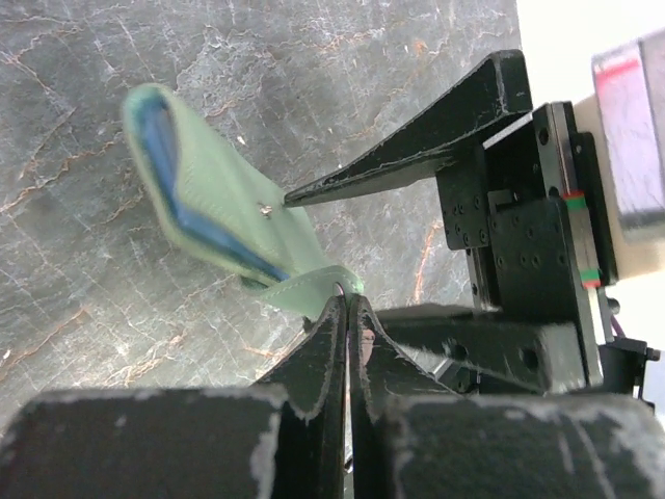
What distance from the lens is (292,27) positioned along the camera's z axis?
272 mm

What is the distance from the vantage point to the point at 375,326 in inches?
4.39

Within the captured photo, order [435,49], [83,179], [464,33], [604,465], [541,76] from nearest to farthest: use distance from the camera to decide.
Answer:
1. [604,465]
2. [83,179]
3. [435,49]
4. [464,33]
5. [541,76]

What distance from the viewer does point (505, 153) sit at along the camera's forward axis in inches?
6.96

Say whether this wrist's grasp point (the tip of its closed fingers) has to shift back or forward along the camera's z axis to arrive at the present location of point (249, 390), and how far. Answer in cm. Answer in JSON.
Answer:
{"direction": "back", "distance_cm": 11.4}

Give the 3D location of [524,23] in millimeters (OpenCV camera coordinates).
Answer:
(246, -290, 562)

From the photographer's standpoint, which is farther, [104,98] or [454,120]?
[104,98]

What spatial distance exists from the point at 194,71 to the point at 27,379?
154mm

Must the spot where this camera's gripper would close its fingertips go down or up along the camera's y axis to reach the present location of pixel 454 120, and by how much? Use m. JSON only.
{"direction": "up", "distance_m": 0.065}

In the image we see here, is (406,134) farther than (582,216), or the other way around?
(406,134)

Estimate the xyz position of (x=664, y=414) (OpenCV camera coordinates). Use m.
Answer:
(0.241, 0.120, 0.311)

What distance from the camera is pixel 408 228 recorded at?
1.197 ft

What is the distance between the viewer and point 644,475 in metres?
0.03

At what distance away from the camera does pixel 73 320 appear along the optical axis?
18.7cm

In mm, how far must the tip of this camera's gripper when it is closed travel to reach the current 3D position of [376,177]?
65

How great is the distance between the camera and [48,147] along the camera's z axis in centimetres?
18.0

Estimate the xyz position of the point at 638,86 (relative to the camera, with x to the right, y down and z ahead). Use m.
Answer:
(0.063, -0.034, 0.089)

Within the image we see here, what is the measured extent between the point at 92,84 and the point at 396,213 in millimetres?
224

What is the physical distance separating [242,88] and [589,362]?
0.686 ft

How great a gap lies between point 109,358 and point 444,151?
0.538ft

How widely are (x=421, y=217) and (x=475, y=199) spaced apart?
192mm

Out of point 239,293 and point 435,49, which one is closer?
point 239,293

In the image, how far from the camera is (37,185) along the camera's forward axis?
0.18 metres

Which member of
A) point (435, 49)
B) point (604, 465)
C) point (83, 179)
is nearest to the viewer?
point (604, 465)

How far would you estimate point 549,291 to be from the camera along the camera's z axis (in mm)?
147

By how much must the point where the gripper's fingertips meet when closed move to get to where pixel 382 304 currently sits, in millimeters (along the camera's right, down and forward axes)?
(33, 22, 190)

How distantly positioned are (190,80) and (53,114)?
6.6cm
